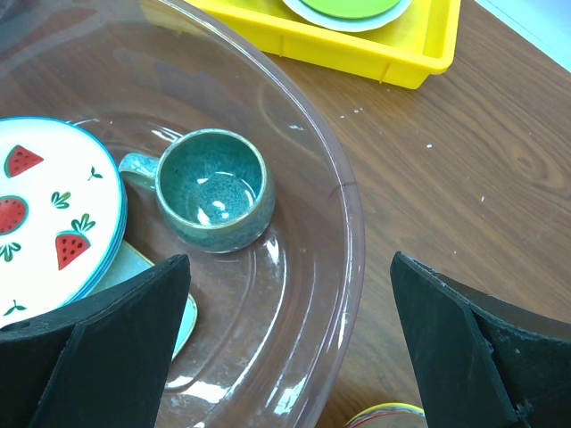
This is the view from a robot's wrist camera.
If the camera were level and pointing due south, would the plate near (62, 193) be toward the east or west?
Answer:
east
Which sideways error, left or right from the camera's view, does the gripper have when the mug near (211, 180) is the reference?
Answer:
right
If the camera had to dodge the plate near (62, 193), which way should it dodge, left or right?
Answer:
right
